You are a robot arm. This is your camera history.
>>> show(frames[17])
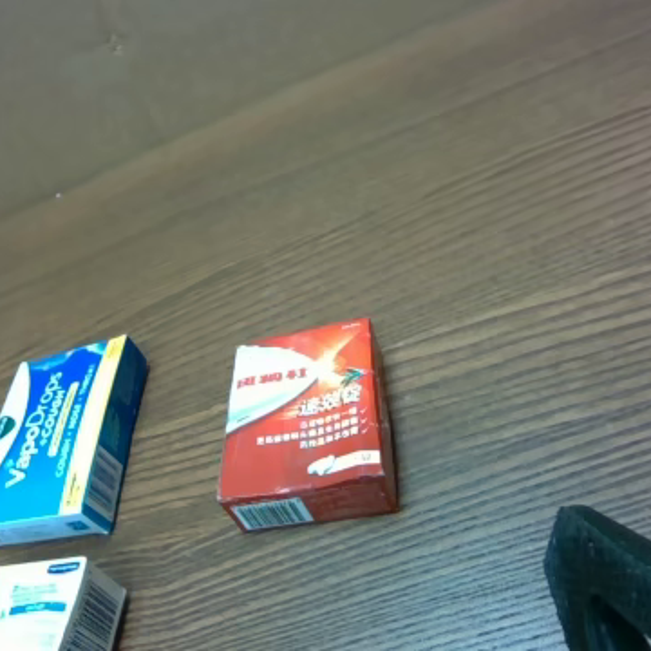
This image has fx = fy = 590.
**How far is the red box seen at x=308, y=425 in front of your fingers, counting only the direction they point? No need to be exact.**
~0.14 m.

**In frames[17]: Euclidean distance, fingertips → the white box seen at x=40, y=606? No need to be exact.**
~0.18 m.

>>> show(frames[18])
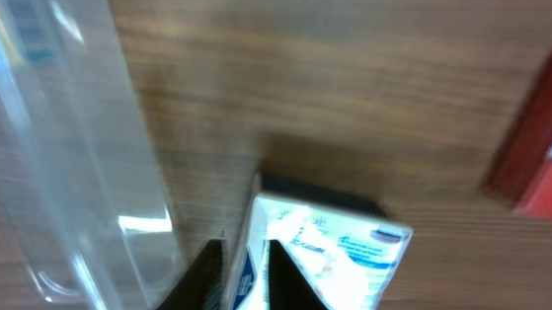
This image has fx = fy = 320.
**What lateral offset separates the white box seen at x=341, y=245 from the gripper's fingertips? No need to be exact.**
Right by 0.05 m.

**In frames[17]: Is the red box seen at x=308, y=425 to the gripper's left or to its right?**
Right.

